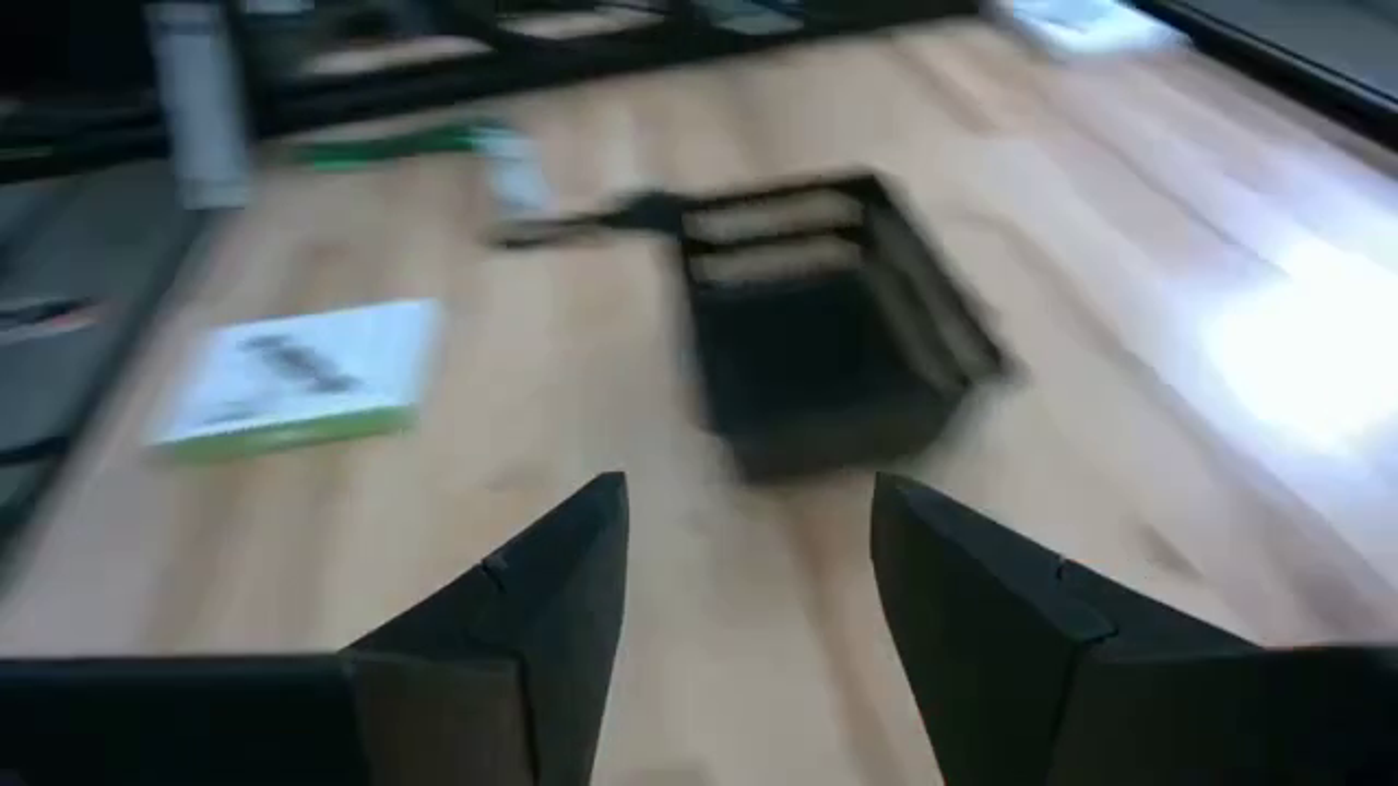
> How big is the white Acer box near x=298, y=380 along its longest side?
4.7 in
